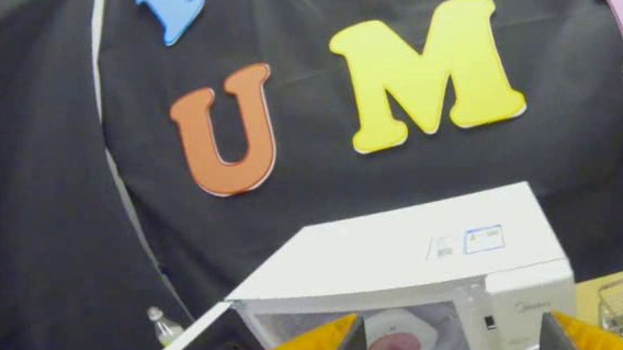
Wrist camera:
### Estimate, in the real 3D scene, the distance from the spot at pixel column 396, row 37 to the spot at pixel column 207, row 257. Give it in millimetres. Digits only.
831

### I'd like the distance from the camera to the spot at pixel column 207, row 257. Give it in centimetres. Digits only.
99.8

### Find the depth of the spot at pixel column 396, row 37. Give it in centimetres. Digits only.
68.7

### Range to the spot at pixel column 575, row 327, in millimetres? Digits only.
96

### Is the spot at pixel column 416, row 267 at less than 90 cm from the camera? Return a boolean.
true

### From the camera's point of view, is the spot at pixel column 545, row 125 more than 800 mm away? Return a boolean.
false

